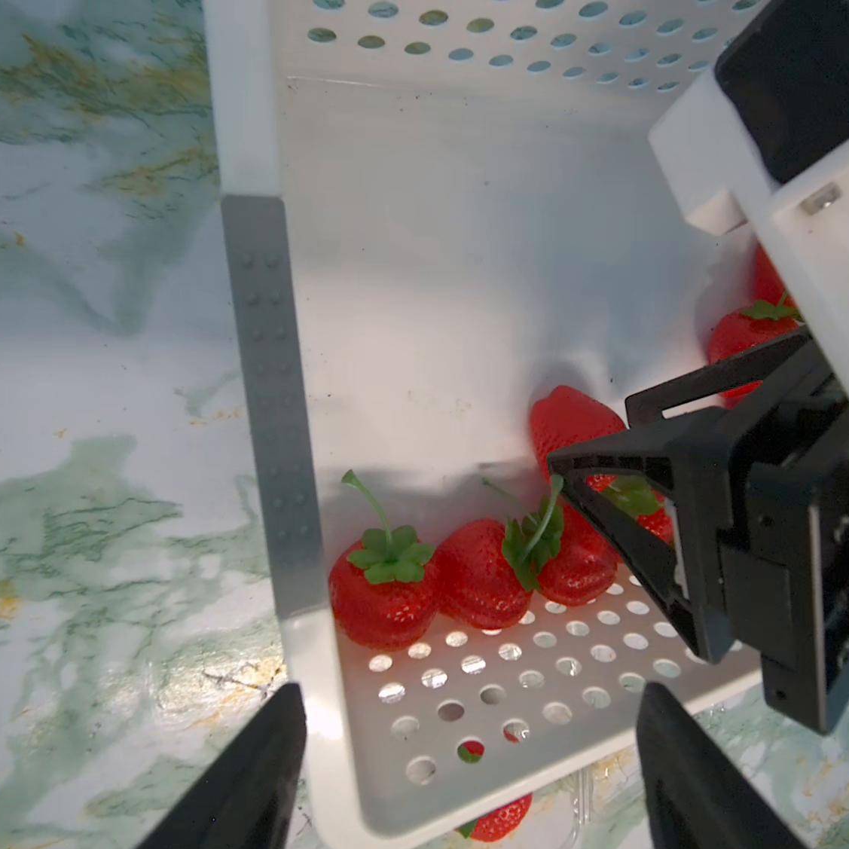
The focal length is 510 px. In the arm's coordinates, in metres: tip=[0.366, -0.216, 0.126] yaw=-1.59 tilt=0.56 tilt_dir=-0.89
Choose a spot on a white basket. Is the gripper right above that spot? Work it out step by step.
White basket: pixel (500, 261)
Where the gripper would land: (348, 551)
Error right in the image ~ 0.067 m
Error up in the image ~ 0.099 m
Image right, in the arm's axes = (cos(yaw), sin(yaw)) = (cos(-1.59), sin(-1.59)) = (-0.019, -1.000)
Image up, in the arm's axes = (-sin(yaw), cos(yaw)) = (1.000, -0.019)
Move = error right * image right + error up * image up = 0.067 * (-0.019, -1.000) + 0.099 * (1.000, -0.019) = (0.098, -0.069) m
Target = tip + move = (0.366, -0.216) + (0.098, -0.069) = (0.464, -0.285) m
Distance to move = sqrt(0.098**2 + (-0.069)**2) = 0.120 m
Lined up (within 0.02 m)? 0.120 >= 0.02, so no
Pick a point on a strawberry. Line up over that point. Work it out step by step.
Strawberry: pixel (380, 578)
Where the gripper would land: (348, 551)
Error right in the image ~ 0.008 m
Error up in the image ~ -0.007 m
Image right, in the arm's axes = (cos(yaw), sin(yaw)) = (cos(-1.59), sin(-1.59)) = (-0.019, -1.000)
Image up, in the arm's axes = (-sin(yaw), cos(yaw)) = (1.000, -0.019)
Move = error right * image right + error up * image up = 0.008 * (-0.019, -1.000) + (-0.007) * (1.000, -0.019) = (-0.007, -0.008) m
Target = tip + move = (0.366, -0.216) + (-0.007, -0.008) = (0.359, -0.224) m
Distance to move = sqrt((-0.007)**2 + (-0.008)**2) = 0.011 m
Lined up to begin with (within 0.02 m)? 0.011 < 0.02, so yes
